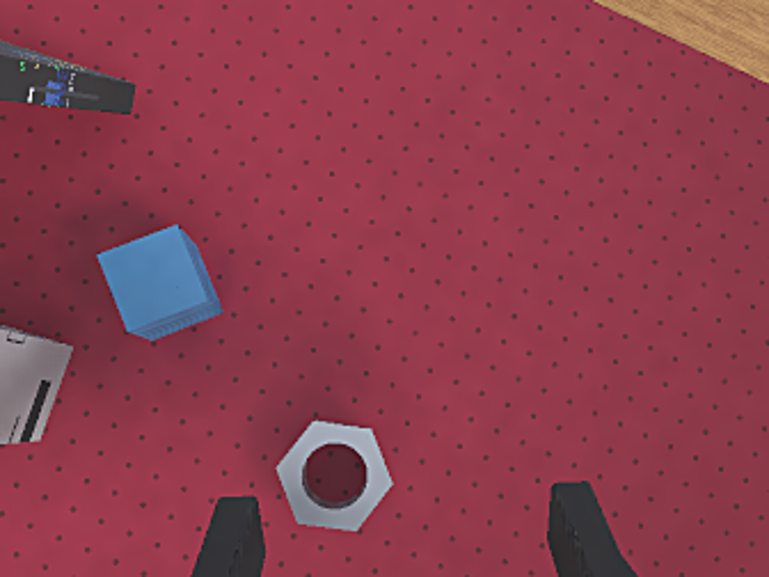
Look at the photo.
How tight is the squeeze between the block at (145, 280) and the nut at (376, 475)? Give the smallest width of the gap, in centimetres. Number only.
4.9
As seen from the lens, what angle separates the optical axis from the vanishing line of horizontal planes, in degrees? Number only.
79
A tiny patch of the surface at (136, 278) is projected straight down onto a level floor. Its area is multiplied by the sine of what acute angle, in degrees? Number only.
90
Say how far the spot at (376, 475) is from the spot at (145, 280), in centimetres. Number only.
9.3
